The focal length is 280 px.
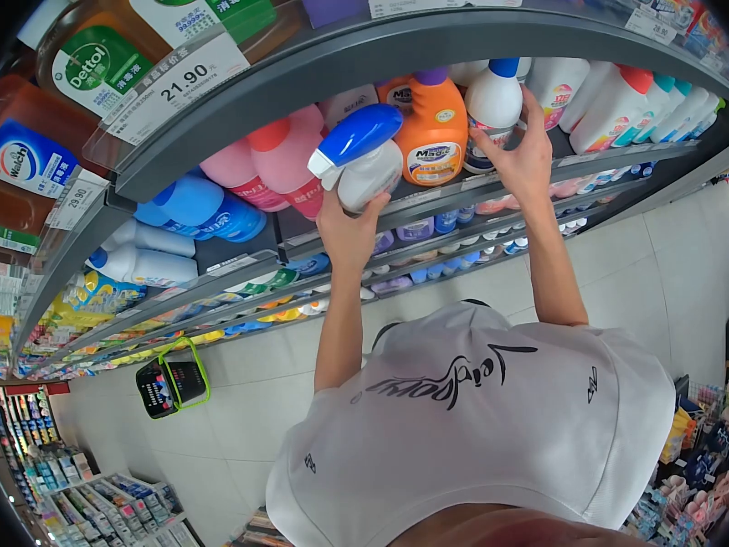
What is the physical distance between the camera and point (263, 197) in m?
0.41

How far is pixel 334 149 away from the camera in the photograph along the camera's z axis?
7.69 inches

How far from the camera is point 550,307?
0.35 m

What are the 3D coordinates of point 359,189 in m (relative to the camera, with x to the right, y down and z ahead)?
(-0.006, -0.095, 0.309)

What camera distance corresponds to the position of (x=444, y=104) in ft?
0.83

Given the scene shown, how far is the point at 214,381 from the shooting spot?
1785 millimetres

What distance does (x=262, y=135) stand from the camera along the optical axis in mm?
249

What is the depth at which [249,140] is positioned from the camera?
253 millimetres

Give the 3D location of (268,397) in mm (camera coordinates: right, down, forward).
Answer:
(-607, 773, 1562)

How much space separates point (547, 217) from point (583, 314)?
17.4cm

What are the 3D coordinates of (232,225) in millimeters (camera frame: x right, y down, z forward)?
(-211, -77, 408)

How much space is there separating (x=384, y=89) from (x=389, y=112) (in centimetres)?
20.4

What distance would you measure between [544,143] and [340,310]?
0.35 m

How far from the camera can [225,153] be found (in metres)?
0.27

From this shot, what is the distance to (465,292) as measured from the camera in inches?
61.23
